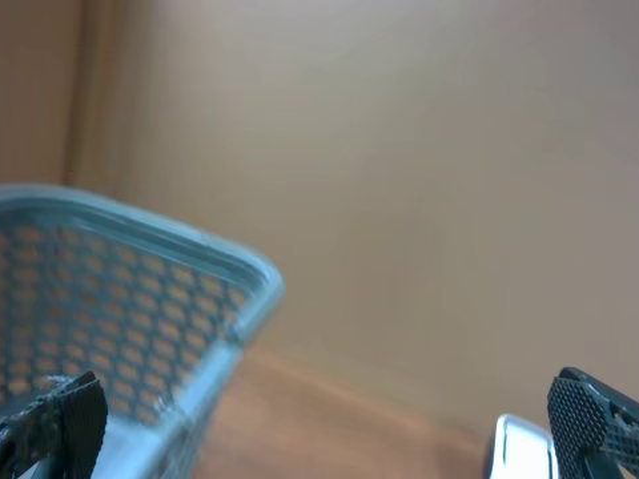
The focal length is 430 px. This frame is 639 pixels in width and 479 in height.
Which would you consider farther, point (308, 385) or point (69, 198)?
point (308, 385)

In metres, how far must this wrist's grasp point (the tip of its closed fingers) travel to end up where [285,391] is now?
0.656

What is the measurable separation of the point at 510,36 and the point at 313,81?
0.291 meters

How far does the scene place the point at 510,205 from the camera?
2.114 feet

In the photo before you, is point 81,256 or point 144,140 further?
point 144,140

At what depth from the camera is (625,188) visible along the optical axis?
1.978ft

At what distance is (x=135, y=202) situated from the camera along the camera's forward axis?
2.624 ft

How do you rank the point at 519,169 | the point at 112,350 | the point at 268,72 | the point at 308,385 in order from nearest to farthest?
the point at 112,350 < the point at 519,169 < the point at 268,72 < the point at 308,385

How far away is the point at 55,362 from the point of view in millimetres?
519

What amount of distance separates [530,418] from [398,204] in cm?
42.4

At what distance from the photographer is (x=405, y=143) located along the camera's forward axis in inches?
26.03

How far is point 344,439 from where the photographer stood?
2.108ft

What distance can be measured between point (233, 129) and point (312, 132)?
135mm

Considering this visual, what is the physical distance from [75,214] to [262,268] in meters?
0.218

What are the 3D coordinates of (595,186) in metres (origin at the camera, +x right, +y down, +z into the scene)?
(0.400, -0.076, 0.612)

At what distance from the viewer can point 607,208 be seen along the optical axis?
2.014 feet

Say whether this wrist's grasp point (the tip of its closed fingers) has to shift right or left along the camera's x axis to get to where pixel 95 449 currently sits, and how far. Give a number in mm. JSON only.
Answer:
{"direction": "left", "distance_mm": 48}

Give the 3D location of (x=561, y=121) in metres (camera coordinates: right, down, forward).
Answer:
(0.344, -0.168, 0.604)

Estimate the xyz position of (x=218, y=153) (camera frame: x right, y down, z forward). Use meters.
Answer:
(-0.170, -0.146, 0.738)

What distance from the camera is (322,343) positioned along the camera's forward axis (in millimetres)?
772

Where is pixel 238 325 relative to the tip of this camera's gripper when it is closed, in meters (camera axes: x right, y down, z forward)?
(-0.064, 0.033, 0.244)

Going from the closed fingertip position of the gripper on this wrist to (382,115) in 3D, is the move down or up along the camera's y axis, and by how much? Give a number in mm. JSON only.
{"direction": "up", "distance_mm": 225}

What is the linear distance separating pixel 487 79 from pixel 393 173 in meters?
0.190

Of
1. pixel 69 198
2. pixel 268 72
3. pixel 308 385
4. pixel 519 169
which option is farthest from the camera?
pixel 308 385

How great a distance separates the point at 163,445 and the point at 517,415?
25.98 inches

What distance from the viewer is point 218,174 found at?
746 millimetres

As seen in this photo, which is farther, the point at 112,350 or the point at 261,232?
the point at 261,232
